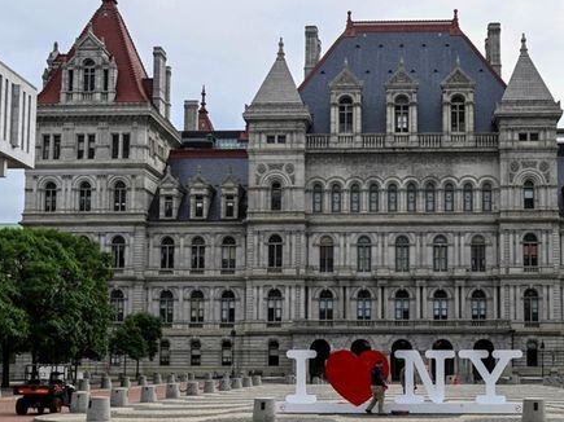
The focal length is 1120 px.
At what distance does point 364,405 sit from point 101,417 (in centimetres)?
1206

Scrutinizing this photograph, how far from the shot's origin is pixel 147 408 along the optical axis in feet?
151

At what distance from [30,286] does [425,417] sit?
36.7m

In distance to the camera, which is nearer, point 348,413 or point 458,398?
point 348,413

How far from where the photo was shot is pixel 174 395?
54.7 m

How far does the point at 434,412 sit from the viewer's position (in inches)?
1621

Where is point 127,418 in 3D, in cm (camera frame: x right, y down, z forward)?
(-527, 713, 3895)

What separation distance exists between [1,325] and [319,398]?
18.5 meters

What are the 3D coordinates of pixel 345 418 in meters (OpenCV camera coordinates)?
(2.16, 7.08, 38.10)

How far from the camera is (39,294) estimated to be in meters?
69.6

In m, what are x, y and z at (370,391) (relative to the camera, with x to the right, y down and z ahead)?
(3.17, 6.50, 40.23)

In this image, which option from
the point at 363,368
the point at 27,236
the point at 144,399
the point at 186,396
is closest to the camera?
the point at 363,368

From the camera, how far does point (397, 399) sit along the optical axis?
136ft

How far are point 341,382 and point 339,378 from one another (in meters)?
0.17

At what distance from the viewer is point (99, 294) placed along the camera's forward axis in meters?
79.6

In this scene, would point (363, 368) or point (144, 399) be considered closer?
point (363, 368)

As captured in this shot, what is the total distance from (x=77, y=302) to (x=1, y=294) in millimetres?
7396

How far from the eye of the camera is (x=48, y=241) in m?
74.5

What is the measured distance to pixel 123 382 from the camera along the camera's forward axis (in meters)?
78.5

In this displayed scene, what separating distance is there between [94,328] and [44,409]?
3100 centimetres

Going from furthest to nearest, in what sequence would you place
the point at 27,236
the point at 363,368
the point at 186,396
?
the point at 27,236, the point at 186,396, the point at 363,368

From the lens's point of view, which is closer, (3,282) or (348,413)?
(348,413)

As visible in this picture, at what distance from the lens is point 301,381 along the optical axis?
43.9 metres
